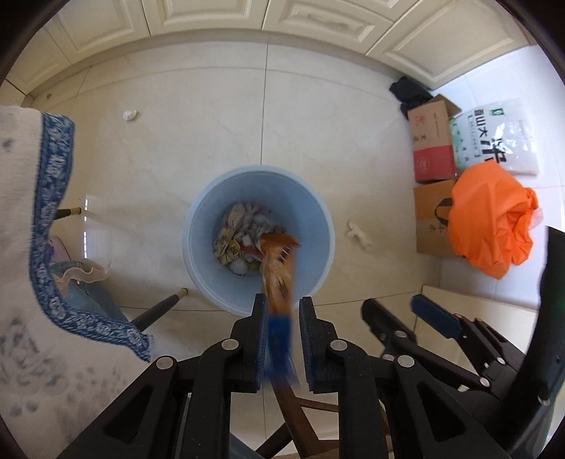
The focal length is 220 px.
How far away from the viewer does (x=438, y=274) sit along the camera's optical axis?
2.598 ft

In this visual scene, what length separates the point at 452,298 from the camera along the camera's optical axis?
642 millimetres

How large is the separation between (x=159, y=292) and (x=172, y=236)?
16.0cm

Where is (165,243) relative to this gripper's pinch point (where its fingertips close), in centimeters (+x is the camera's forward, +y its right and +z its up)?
(40.7, -31.5, 4.3)

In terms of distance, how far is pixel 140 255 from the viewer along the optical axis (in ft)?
1.707

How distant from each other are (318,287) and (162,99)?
2.273 feet

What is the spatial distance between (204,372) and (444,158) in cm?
83.9

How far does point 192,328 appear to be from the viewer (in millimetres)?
564

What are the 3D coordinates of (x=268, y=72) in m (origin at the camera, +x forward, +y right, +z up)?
(0.569, -0.050, 0.569)

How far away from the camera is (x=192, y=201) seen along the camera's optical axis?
0.549 meters

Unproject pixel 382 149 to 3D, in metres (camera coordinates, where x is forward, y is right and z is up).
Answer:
(0.682, 0.350, 0.342)

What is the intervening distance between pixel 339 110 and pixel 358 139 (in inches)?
4.67

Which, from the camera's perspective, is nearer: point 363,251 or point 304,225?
point 304,225

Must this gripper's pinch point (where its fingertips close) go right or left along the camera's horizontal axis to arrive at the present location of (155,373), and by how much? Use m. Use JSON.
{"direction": "left", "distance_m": 0.044}

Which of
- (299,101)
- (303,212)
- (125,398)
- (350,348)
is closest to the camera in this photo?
(125,398)

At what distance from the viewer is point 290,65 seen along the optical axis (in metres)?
0.582

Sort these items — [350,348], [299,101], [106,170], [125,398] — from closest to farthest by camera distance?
[125,398], [350,348], [106,170], [299,101]

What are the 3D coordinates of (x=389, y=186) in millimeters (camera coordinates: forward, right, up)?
(695, 368, 207)

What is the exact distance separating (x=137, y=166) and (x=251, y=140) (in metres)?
0.337

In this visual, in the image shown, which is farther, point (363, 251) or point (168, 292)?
point (363, 251)

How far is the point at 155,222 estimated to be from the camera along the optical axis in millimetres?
527

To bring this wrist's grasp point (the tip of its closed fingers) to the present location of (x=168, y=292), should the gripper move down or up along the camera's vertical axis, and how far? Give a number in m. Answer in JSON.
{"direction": "down", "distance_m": 0.093}

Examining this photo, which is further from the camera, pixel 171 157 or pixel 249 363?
pixel 171 157

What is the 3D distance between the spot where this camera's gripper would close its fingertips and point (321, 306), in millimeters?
555

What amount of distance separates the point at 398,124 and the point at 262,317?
0.915m

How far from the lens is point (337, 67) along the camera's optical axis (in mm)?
624

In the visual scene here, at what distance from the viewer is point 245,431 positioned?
0.612 meters
